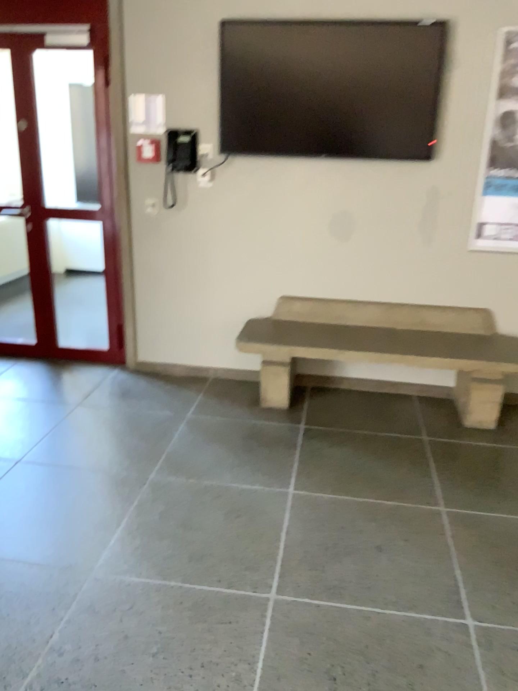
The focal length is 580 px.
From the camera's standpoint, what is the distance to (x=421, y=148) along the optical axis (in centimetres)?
332

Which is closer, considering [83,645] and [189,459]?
[83,645]

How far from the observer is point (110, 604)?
203cm

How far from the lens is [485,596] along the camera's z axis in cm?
211

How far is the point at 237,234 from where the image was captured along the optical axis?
374 centimetres

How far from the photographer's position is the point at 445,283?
11.8 feet

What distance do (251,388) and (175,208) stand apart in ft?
4.20

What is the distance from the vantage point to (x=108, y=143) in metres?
3.73

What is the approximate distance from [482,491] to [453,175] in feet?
5.94

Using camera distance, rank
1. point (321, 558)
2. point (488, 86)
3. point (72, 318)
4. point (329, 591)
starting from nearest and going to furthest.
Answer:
point (329, 591), point (321, 558), point (488, 86), point (72, 318)

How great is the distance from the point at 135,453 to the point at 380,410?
1.51m

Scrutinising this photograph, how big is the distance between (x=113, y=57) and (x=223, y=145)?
0.86 m

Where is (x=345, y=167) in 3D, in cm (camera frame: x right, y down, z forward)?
(53, -103, 349)

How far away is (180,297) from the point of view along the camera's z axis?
3.93 meters

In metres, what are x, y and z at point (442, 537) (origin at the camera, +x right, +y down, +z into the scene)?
(0.77, 0.83, 2.42)

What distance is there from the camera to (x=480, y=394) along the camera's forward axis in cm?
326

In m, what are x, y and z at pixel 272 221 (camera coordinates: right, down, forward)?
(0.09, -0.74, 3.68)

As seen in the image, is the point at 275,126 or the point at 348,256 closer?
the point at 275,126

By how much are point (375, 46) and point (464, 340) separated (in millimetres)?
1738

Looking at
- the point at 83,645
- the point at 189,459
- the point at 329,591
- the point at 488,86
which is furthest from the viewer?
the point at 488,86

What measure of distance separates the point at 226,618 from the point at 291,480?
0.91 metres

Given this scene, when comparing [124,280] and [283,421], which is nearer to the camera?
[283,421]

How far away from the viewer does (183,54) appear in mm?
3445
